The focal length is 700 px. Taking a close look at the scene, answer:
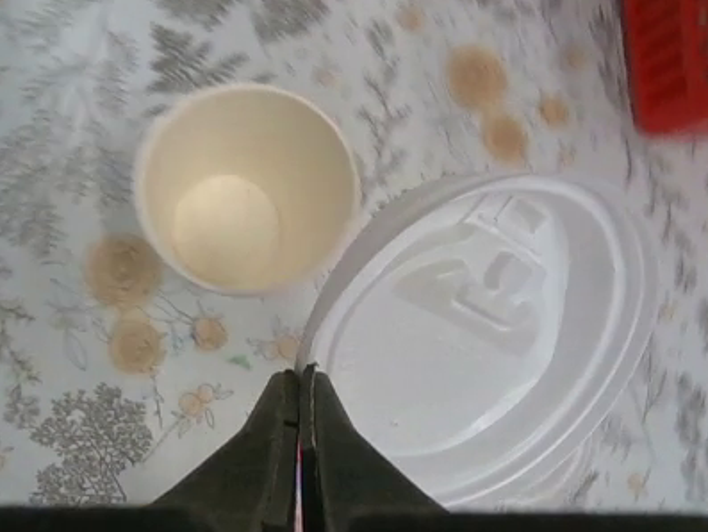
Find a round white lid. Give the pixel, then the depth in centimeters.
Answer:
(493, 325), 16.3 centimeters

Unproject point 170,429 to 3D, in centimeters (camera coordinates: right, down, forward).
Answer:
(-9.8, 8.7, 36.4)

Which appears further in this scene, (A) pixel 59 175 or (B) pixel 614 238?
(A) pixel 59 175

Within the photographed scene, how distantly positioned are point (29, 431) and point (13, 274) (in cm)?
8.2

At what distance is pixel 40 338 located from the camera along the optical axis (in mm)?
352

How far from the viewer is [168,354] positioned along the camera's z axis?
36.9cm

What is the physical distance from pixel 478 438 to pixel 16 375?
26.6 cm

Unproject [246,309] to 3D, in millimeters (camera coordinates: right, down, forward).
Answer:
(-59, 24, 382)

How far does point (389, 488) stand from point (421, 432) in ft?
0.30

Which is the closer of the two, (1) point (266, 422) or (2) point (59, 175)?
(1) point (266, 422)

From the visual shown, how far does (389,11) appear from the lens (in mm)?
425

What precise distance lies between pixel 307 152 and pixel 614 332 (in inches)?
7.25

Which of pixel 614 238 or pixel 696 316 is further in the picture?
pixel 696 316

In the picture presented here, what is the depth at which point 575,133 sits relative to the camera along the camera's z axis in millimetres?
450

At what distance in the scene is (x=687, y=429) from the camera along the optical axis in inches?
17.63

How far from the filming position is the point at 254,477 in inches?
3.40

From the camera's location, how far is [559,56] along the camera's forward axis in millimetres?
453

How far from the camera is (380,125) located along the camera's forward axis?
0.41 m
